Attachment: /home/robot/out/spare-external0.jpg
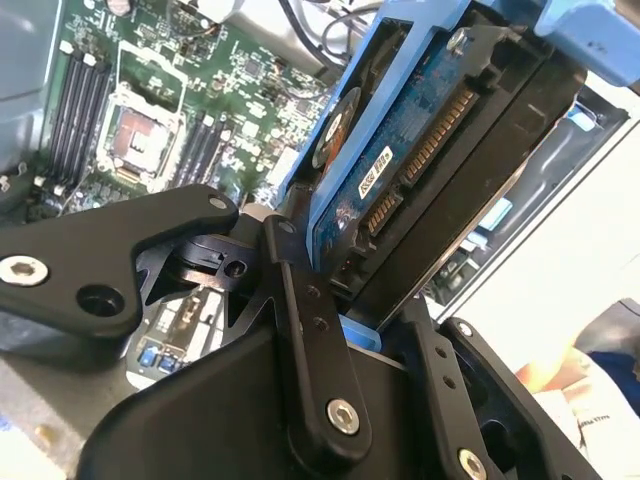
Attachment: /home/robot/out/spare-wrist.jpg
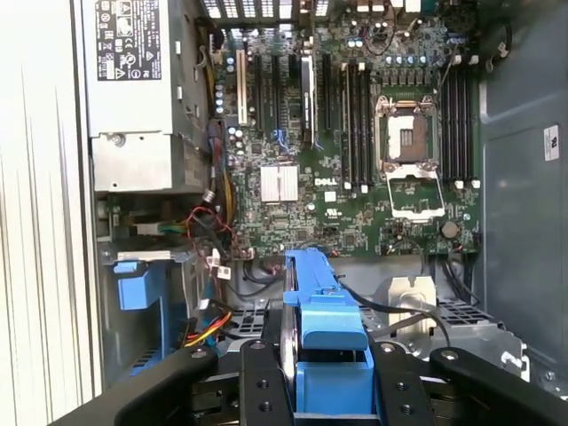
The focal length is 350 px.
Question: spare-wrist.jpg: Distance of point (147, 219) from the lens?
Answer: Roughly 36.3 centimeters.

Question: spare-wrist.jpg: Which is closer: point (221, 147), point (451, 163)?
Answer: Point (221, 147).

